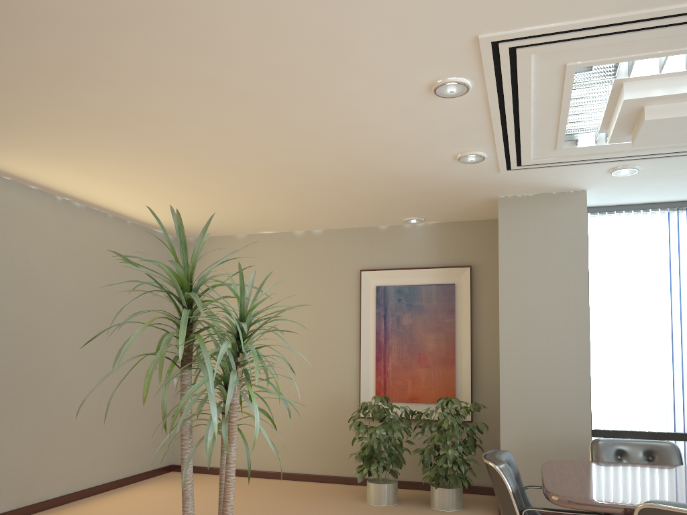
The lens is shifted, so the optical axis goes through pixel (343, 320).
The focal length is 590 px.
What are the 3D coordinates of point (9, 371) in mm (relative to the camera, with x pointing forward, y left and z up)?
(5273, 2981, -459)

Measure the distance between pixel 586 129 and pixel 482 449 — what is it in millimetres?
3200

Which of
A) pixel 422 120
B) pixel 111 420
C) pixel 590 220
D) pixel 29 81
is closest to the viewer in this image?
pixel 29 81

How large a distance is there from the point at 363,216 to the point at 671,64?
3.69m

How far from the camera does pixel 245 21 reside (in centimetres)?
278

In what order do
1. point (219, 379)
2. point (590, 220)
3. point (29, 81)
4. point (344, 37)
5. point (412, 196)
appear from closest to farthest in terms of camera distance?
point (219, 379) → point (344, 37) → point (29, 81) → point (412, 196) → point (590, 220)

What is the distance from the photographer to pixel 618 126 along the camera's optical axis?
373 centimetres

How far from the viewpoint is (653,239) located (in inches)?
234

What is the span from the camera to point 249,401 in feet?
7.45

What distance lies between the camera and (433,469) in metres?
5.70

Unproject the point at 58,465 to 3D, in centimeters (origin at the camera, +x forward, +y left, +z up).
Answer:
(581, 280, -143)

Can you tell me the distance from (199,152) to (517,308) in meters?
3.17

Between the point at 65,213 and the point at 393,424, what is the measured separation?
390 centimetres

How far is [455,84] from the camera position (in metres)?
3.36

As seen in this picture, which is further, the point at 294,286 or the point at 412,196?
the point at 294,286

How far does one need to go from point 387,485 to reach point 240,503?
4.90 feet

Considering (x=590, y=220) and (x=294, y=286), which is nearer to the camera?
(x=590, y=220)

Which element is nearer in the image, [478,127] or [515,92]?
[515,92]

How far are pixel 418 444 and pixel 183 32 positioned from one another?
5.01m

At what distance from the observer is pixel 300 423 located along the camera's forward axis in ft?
23.5

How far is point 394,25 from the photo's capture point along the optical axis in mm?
2808

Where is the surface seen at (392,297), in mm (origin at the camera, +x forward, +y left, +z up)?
(6866, -572, 267)

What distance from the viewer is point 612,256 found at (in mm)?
6070
